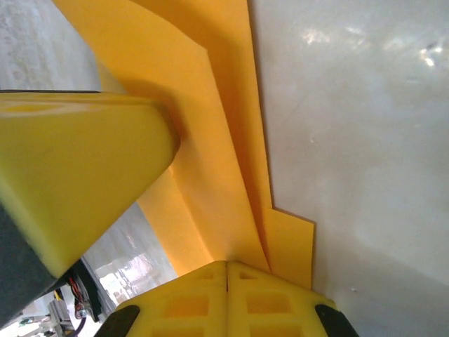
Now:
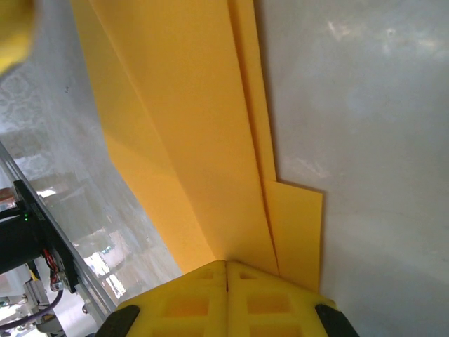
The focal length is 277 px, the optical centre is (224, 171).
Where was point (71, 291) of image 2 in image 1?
[95, 320]
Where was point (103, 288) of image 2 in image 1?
hidden
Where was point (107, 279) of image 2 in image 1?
hidden
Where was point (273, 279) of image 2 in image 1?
on the gripper
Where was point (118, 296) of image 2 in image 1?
hidden
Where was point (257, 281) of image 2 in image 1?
on the gripper
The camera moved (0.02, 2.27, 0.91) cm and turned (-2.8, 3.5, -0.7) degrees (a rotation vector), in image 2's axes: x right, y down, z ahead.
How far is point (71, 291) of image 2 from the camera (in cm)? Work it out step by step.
In image 1: (95, 320)
Lens distortion: small
Corrected for the turn = (95, 320) rotated by (2.8, -3.5, 0.7) degrees = (76, 306)
Disparity in y = 306 - 291 = 15 px
Pixels from centre = 306 - 171 = 135 px
Depth = (focal length · move down - pixels from centre · move ahead) / disparity = (277 · 2.27 - 135 · 0.91) / 15 = (628.79 - 122.85) / 15 = 505.94 / 15 = 33.7 cm
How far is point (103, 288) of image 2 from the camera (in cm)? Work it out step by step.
In image 1: hidden, so can't triangulate
Depth ≈ 24.5 cm
